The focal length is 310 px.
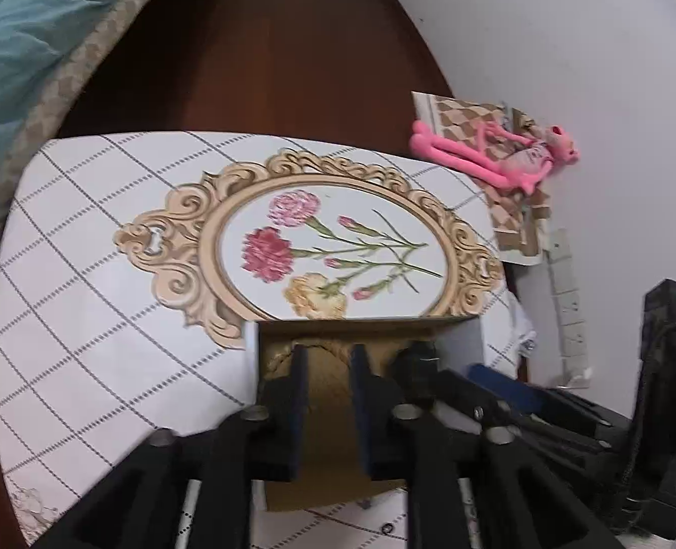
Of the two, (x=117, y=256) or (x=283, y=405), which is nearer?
(x=283, y=405)

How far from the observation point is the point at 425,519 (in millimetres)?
41

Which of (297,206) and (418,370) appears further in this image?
(297,206)

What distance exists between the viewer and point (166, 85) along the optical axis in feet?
2.43

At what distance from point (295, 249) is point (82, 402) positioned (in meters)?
0.23

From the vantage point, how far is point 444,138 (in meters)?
0.69

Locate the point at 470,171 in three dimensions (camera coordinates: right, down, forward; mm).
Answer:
(340, -260, 706)

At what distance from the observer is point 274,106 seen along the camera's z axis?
0.85 meters

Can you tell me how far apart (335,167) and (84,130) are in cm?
87.1

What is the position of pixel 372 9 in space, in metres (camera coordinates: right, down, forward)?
(0.215, -1.520, 1.283)

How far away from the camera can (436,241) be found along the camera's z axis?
0.32 meters

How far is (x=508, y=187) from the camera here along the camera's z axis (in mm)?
726

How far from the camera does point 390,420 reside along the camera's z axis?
0.07 meters

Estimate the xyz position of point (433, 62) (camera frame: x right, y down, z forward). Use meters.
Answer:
(0.453, -0.973, 1.130)

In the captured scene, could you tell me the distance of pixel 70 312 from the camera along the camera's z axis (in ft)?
0.60

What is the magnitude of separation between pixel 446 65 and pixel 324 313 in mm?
1340

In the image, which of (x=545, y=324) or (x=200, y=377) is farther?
(x=545, y=324)

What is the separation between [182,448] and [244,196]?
23.6cm

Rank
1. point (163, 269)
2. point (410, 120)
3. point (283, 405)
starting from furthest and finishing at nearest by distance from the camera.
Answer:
point (410, 120)
point (163, 269)
point (283, 405)

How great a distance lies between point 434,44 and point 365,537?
1.66 meters

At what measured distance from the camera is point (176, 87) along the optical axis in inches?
29.56

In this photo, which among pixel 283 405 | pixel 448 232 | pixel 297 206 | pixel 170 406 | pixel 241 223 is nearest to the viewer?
pixel 283 405

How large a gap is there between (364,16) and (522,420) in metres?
1.82
